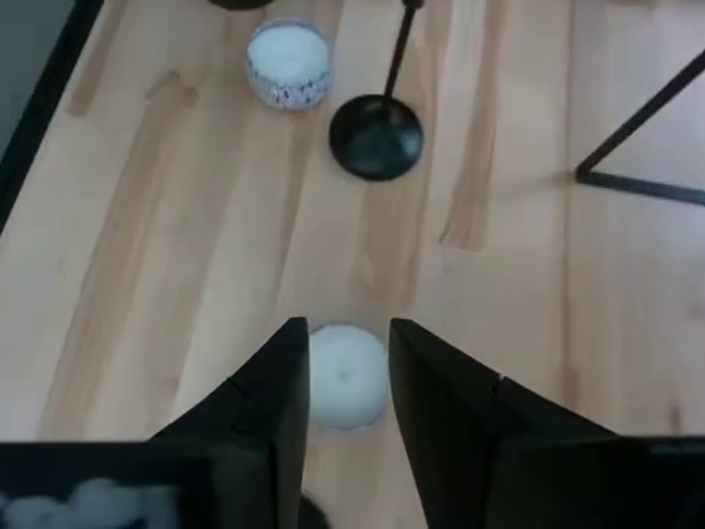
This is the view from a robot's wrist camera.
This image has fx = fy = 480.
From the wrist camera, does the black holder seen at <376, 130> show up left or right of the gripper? right
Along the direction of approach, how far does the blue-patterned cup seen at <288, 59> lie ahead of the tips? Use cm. approx. 25.8 cm
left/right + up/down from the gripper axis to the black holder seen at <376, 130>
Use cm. right: 3.3 cm / up: 2.5 cm
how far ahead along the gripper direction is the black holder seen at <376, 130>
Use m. approx. 0.250 m
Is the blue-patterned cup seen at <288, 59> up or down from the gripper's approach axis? up
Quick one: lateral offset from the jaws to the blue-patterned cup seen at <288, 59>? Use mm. left: 28 mm
